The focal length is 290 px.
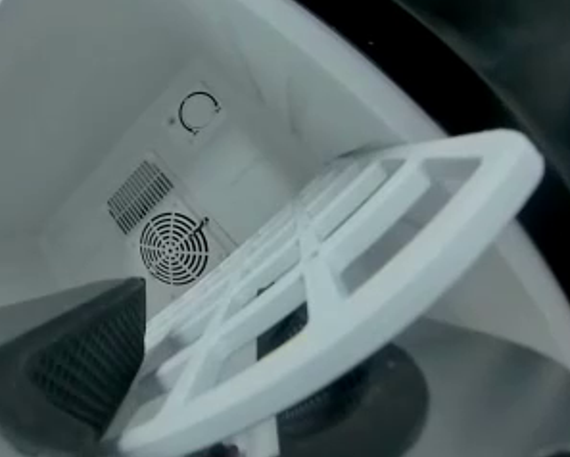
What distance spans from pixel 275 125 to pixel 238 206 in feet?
0.29

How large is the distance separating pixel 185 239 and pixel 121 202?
0.09 m

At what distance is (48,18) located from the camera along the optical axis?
0.10m

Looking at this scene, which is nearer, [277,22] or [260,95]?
[277,22]

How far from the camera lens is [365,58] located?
2.94 inches

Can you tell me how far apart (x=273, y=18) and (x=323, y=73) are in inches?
0.94

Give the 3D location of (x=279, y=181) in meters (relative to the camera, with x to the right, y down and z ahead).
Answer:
(-0.005, -0.045, 0.285)

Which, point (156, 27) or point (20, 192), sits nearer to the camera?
point (156, 27)

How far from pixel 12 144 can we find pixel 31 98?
0.05 metres

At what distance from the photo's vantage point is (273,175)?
0.28 m

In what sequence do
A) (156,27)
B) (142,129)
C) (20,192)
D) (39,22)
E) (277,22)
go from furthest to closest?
(142,129) → (20,192) → (156,27) → (39,22) → (277,22)

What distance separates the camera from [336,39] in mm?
74

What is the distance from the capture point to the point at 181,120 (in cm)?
27.6

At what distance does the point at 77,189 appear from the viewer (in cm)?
29.2

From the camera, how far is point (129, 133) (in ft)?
0.92

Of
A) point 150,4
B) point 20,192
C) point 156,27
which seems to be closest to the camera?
point 150,4

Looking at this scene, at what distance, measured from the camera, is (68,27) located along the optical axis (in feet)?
0.39

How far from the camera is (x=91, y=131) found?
0.750 ft

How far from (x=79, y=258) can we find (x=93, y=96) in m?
0.22

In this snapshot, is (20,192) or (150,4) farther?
(20,192)

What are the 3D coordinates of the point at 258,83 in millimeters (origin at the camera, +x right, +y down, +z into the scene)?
(-15, -97, 179)

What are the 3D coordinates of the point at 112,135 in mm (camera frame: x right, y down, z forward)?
(-186, -95, 262)

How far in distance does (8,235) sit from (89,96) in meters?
0.21
